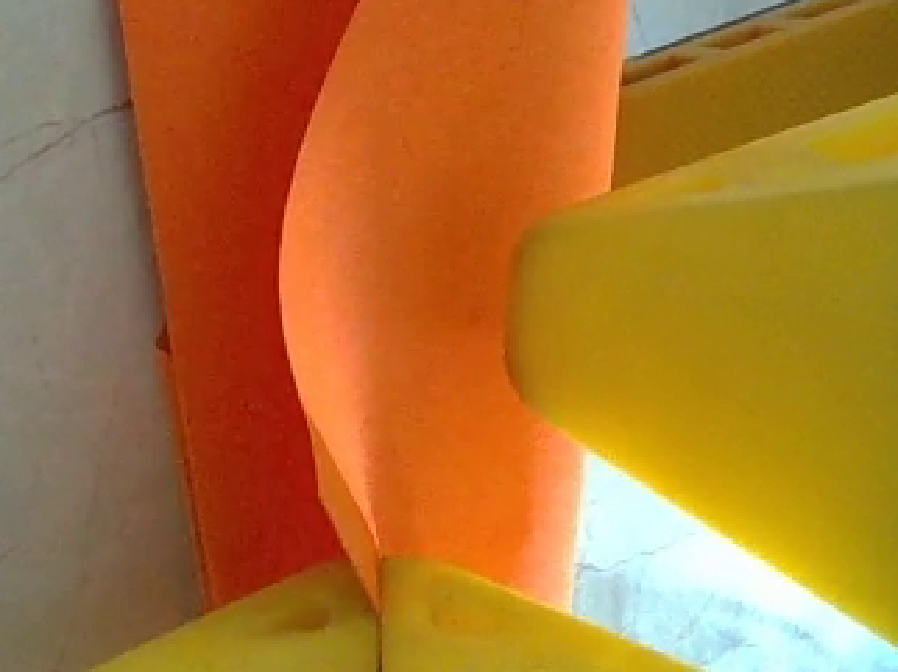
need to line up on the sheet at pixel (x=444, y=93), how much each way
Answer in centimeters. The in-plane displacement between the gripper axis and the sheet at pixel (x=444, y=93) amounts to 0.6 centimeters right and 3.9 centimeters up.
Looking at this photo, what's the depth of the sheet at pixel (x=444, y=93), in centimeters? The depth of the sheet at pixel (x=444, y=93) is 9.7 centimeters.
